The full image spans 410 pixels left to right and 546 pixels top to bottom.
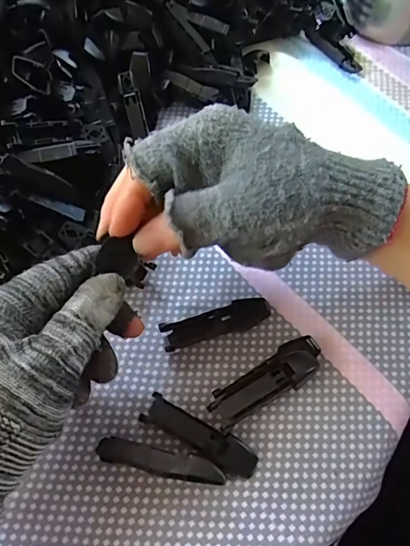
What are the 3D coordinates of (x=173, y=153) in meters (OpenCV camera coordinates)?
(-0.014, -0.054, 0.197)

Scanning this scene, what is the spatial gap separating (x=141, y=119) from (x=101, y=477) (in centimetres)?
24.2

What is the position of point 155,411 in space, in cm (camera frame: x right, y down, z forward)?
(-2.8, 7.8, 24.2)

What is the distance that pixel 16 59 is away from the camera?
0.275 meters

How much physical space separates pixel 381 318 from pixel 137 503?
0.603 feet

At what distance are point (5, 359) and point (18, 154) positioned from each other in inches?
5.82

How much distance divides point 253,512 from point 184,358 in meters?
0.092

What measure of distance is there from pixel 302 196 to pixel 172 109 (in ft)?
0.688

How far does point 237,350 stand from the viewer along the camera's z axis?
0.270m

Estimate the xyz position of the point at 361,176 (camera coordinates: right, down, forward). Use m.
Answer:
(0.076, -0.047, 0.209)

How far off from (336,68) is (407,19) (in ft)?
0.255

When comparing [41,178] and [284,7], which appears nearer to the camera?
[41,178]

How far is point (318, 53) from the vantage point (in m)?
0.389

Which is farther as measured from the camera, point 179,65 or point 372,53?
point 372,53

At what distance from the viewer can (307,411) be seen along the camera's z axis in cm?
25.4

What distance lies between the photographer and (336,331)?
10.85 inches

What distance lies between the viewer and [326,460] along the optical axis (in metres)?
0.243

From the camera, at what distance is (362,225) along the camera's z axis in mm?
217

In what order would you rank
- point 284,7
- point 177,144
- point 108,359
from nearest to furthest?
point 177,144
point 108,359
point 284,7

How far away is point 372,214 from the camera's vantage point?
0.212 meters

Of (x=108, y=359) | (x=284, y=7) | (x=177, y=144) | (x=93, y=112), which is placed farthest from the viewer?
(x=284, y=7)

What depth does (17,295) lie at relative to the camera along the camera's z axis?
187mm
